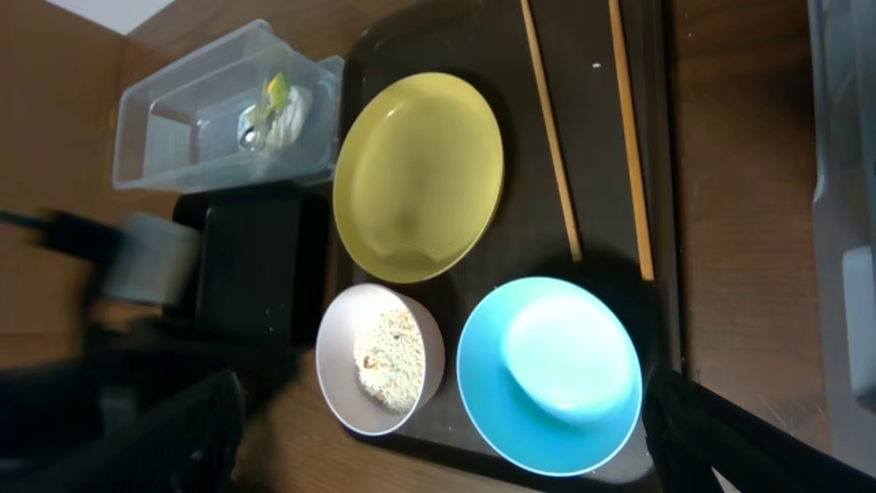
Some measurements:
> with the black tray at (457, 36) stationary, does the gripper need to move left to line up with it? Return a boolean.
False
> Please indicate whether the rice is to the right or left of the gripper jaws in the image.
left
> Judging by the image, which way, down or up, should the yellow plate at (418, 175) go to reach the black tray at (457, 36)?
up
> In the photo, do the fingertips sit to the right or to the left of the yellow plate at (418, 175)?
right
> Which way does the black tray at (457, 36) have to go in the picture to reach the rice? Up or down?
down
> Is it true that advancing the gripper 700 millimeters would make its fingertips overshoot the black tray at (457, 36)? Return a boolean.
True
